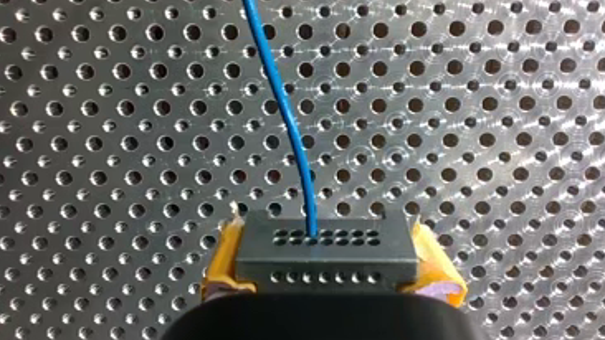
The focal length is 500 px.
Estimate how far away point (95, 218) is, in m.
0.293
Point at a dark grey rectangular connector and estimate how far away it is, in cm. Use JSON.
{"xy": [359, 258], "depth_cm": 11.1}
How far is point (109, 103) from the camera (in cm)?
27.6
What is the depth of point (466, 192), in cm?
28.9
